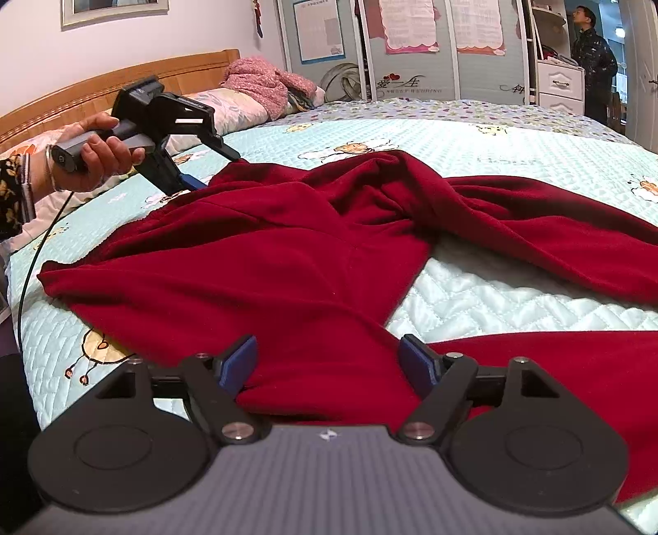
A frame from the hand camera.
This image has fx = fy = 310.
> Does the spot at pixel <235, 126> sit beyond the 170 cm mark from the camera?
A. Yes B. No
B
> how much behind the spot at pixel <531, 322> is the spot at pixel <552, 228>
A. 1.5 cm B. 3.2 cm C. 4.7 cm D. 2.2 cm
C
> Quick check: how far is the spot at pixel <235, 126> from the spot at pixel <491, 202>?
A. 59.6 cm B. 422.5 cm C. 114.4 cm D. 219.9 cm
C
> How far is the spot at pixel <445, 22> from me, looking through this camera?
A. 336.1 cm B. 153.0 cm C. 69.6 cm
B
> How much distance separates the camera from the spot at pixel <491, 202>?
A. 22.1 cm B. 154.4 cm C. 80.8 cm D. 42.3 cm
A
